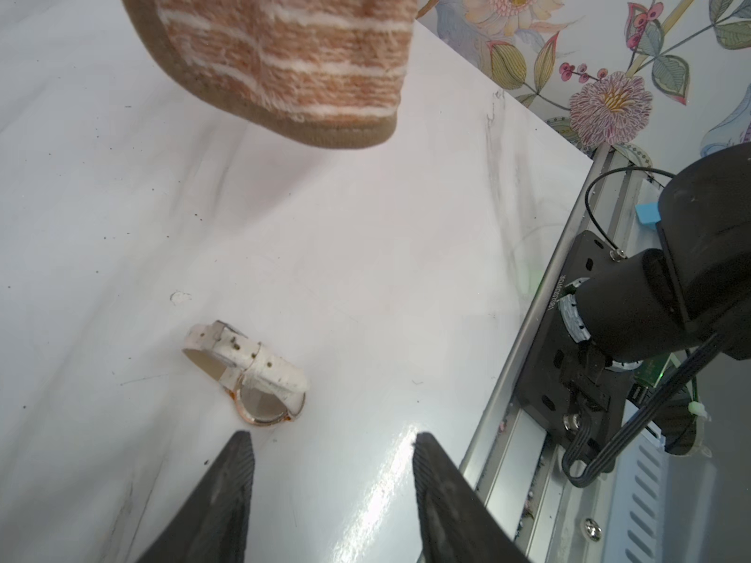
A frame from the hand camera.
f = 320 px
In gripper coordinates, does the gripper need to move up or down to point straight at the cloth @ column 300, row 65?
up

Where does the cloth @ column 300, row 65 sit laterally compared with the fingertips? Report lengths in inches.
left 0.5in

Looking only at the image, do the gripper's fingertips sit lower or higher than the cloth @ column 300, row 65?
lower

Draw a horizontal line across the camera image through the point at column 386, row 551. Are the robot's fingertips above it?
yes

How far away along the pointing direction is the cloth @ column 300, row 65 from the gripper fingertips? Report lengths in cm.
5.0cm

